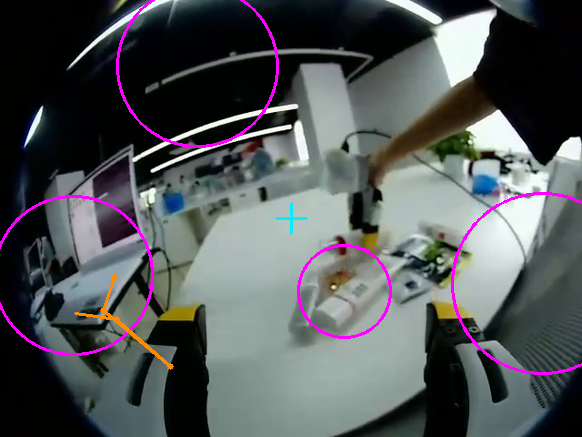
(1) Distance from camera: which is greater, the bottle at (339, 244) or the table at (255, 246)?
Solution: Of the two, the bottle at (339, 244) and the table at (255, 246), the farther is the table.
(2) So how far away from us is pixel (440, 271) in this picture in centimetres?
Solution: The range from the camera to pixel (440, 271) is 26.6 cm.
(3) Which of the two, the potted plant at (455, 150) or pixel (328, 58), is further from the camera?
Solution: In this photo, of the potted plant at (455, 150) and pixel (328, 58), the more distant one is pixel (328, 58).
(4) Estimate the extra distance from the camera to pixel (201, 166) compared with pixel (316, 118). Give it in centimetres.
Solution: Taking pixel (316, 118) as the reference, pixel (201, 166) is farther away by 210.2 cm.
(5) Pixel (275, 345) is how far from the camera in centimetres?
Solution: From the viewpoint of this photo, pixel (275, 345) is 22.0 cm away.
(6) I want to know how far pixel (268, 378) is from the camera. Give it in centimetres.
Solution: Looking through the camera, pixel (268, 378) is about 17.0 cm away.
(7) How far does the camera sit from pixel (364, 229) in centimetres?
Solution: From the lens, pixel (364, 229) is about 33.7 cm away.
